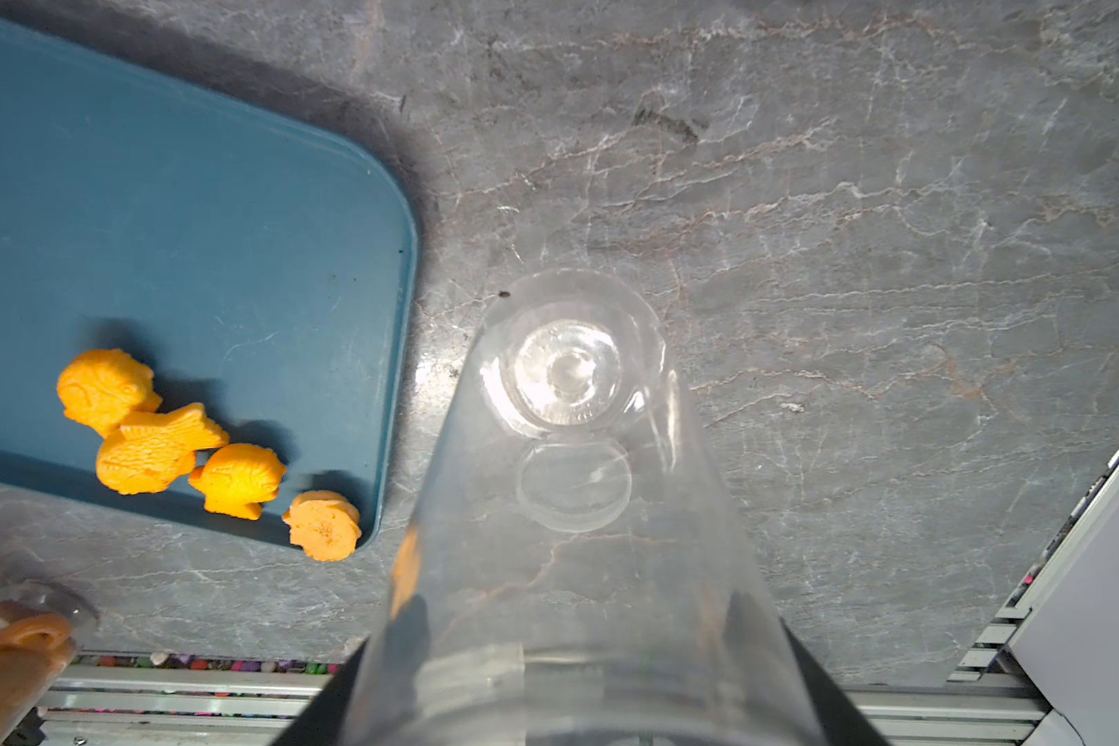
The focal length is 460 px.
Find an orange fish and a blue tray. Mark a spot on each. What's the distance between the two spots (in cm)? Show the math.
Orange fish: pixel (149, 450), depth ≈ 22.5 cm
Blue tray: pixel (135, 215), depth ≈ 19.5 cm
Gap across the image ≈ 10.0 cm
Depth gap = 22.5 - 19.5 = 3.0 cm
Total distance = √(gap across the image² + depth gap²) = √(10.0² + 3.0²) = 10.4 cm
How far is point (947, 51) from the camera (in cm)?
16.9
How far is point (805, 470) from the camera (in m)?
0.26
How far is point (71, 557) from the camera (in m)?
0.30
